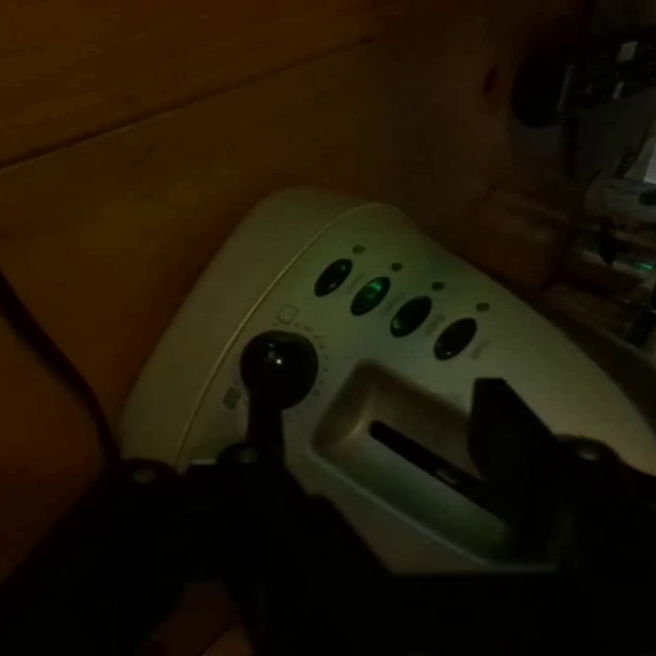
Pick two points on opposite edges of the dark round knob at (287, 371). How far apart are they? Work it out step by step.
Real span ≈ 2.5 cm
Edges: (243, 350), (313, 384)
Span in the image = √((313 − 243)² + (384 − 350)²) = 78 px
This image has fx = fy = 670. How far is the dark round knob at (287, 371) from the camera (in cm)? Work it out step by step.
Depth = focal length × real span / span in the image = 670 × 2.5 / 78 = 21.5 cm
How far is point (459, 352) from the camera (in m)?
0.193
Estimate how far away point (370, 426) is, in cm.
20.3
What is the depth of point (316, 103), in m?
0.270
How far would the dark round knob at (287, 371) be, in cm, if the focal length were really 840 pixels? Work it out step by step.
Depth = focal length × real span / span in the image = 840 × 2.5 / 78 = 26.9 cm
